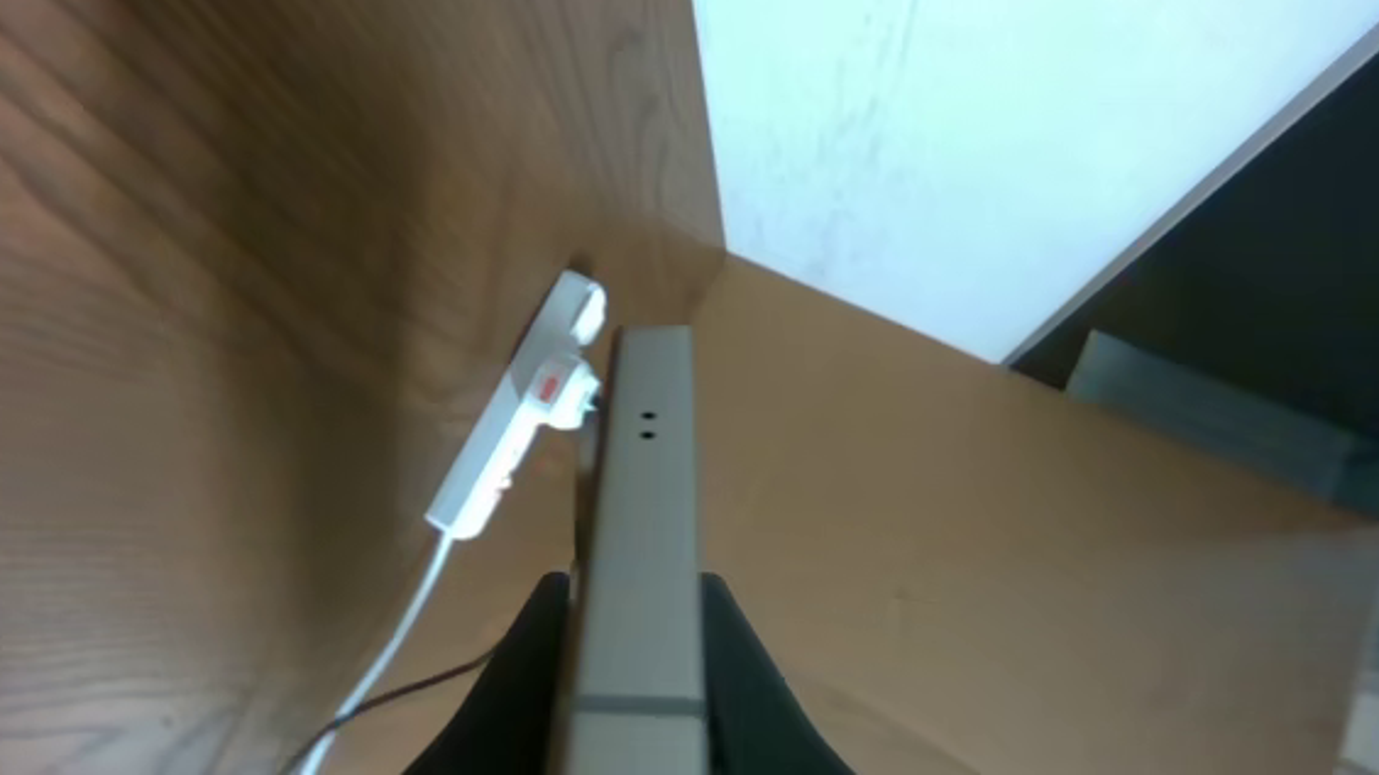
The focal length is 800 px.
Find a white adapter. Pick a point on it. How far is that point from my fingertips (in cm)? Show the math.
Where the fingertips would meet: at (626, 616), depth ≈ 9.5 cm
White adapter: at (548, 385), depth ≈ 55.1 cm
Ahead = object depth − fingertip depth = 55.1 − 9.5 = 45.6 cm
Right of the fingertips ≈ -5.8 cm
Down from the fingertips ≈ 0.0 cm
Total distance = √(ahead² + right² + down²) = √(45.6² + (-5.8)² + 0.0²) = 46.0 cm
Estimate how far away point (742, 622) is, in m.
0.079
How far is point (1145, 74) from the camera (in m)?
0.439
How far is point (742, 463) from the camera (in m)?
0.927
